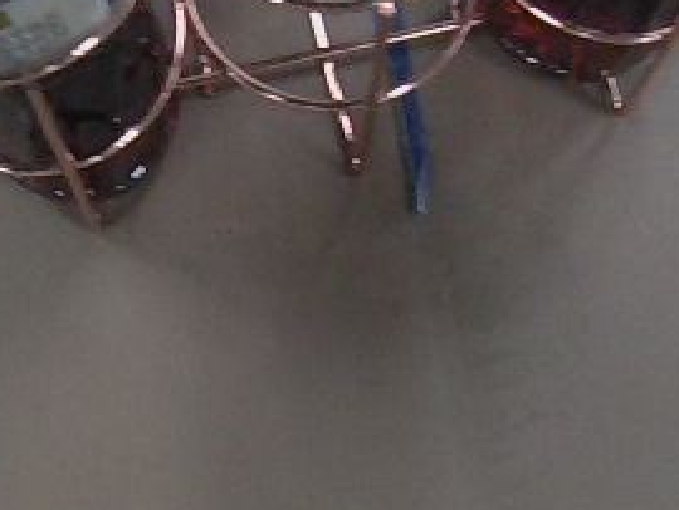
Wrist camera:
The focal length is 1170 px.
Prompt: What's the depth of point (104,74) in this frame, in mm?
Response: 304 millimeters

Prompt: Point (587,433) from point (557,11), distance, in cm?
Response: 12.8 centimeters

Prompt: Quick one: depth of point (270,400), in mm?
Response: 369 millimeters

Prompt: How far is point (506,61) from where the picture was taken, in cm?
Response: 40.4 centimeters

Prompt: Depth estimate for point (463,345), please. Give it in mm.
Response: 376 millimeters

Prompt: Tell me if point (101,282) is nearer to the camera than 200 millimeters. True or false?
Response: false

